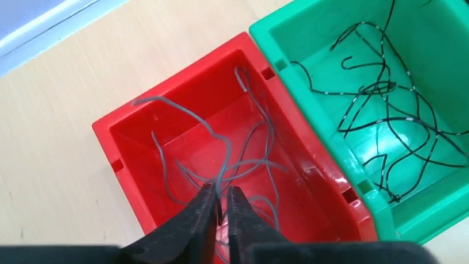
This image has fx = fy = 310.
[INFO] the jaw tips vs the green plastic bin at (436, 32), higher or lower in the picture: lower
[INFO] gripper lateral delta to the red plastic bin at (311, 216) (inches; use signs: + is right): 2.7
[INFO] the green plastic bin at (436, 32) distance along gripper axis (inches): 4.5
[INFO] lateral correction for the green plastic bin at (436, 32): right
